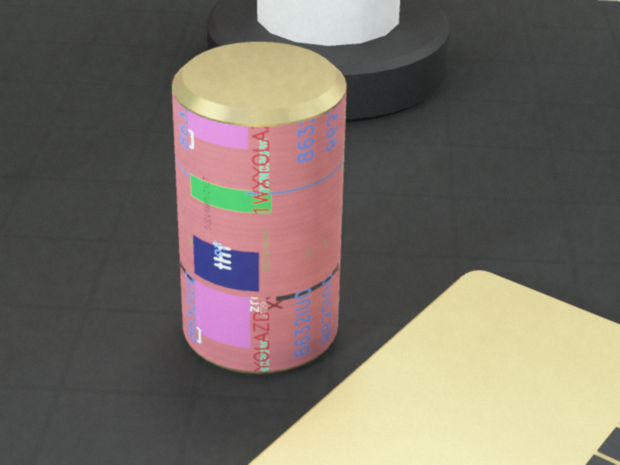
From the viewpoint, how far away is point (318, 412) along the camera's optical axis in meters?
0.487

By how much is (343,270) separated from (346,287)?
0.014 metres

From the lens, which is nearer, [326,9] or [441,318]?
[441,318]

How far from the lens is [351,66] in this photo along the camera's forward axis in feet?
2.267

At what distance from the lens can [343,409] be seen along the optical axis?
0.488 metres

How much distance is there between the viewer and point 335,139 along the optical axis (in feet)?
1.574

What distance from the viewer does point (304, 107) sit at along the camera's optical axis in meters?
0.462

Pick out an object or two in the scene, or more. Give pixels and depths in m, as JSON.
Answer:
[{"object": "can", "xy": [260, 204], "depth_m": 0.474}]

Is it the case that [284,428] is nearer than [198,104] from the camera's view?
No

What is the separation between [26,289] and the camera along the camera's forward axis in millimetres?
571

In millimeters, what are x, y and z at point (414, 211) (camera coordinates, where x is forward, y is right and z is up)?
(632, 52, 10)

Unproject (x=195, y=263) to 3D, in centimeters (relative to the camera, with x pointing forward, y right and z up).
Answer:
(50.2, -4.5, -1.2)

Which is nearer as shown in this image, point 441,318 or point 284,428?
point 284,428

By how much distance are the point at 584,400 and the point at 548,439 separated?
0.029 m

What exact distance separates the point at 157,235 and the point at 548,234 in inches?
7.40

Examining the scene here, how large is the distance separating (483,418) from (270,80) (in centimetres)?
15.1

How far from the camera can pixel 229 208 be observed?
477 mm

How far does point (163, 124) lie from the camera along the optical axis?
70.4cm
